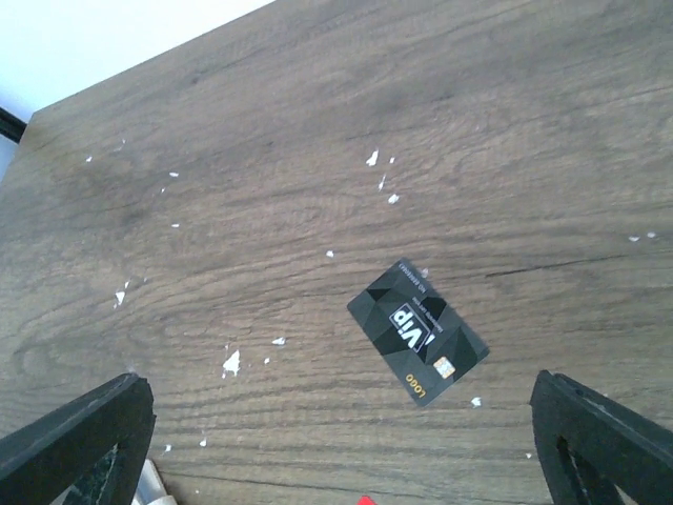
The camera sees the surface at (97, 176) at a depth of 20.2 inches.
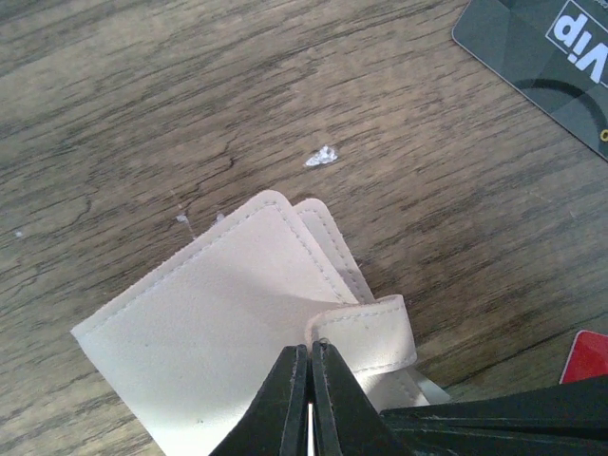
The camera sees the surface at (8, 139) at a depth of 4.2 inches.
